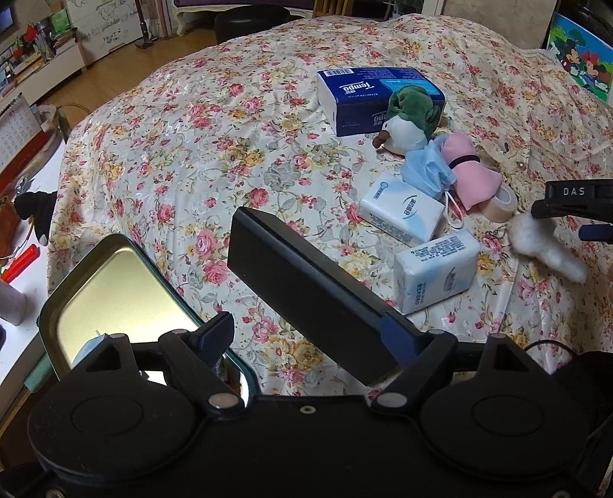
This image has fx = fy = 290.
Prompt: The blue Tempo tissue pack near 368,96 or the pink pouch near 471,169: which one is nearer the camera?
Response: pink pouch

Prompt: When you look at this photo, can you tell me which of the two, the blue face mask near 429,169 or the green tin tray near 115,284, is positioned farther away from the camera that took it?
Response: green tin tray

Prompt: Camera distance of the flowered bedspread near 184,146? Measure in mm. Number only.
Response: 331

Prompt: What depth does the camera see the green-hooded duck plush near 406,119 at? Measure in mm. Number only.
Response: 273

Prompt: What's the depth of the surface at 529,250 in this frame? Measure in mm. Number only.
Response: 220

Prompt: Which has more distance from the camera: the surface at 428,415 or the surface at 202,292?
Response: surface at 202,292

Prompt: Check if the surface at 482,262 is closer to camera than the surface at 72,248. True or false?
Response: True.

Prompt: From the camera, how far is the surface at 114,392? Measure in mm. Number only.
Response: 52

